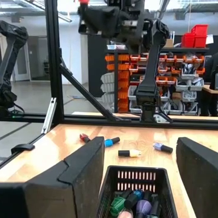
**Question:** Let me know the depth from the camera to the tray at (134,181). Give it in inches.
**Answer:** Close to 15.0 inches.

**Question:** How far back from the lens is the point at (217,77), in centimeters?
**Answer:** Maybe 207.7 centimeters.

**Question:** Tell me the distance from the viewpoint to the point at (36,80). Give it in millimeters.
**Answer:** It's about 5486 millimeters away.

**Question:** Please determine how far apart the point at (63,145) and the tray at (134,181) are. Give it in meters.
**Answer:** It comes to 0.306 meters.

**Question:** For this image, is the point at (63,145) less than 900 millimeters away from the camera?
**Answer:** Yes.

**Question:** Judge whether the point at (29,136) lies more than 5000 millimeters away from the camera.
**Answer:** No.

